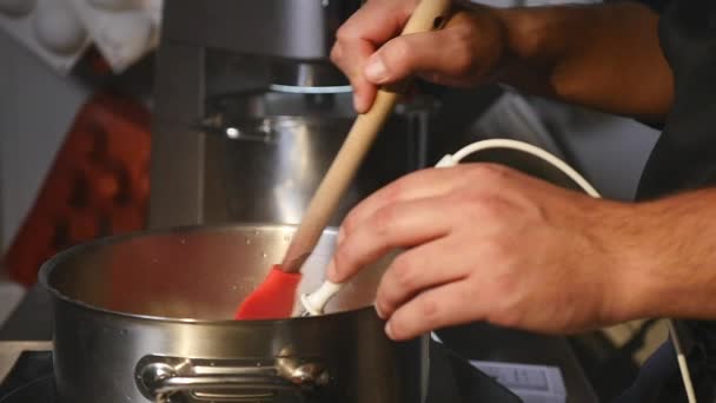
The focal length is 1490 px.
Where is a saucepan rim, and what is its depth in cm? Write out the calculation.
Pixel: (170, 231)
Edge pixels: (40, 266), (372, 309)
Apparent size = √((372 - 40)² + (309 - 266)²) = 335 px
Physical size ≈ 18.0 cm
Distance = focal length × physical size / apparent size = 1490 × 18.0 / 335 = 80.1 cm
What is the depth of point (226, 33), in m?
1.189
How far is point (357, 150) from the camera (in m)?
0.792
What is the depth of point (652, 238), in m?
0.710
